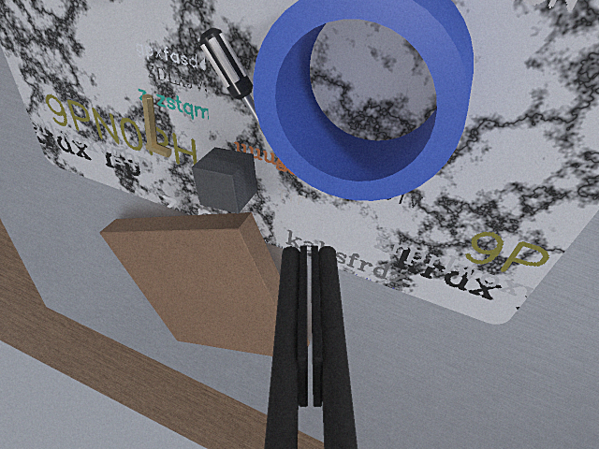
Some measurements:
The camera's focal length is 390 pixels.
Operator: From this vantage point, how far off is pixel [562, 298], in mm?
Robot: 253 mm.
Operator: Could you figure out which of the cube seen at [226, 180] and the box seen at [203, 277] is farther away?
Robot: The box.
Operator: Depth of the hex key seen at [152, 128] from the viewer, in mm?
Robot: 290 mm.
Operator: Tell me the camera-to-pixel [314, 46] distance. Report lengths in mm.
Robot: 214 mm.
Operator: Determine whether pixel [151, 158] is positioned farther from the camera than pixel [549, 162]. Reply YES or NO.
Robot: YES.
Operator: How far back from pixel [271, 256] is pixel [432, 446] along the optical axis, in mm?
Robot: 94 mm.
